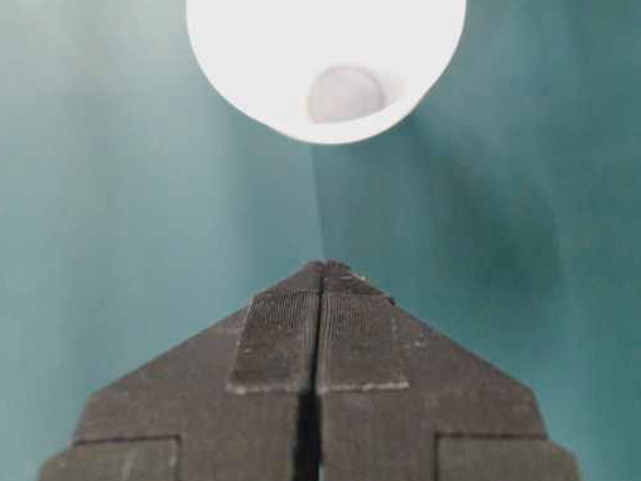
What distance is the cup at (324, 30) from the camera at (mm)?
294
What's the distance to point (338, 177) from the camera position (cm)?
30
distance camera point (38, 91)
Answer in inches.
12
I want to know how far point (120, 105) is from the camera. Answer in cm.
31
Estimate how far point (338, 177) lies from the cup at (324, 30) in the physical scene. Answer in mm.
52
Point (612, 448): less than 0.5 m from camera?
Yes
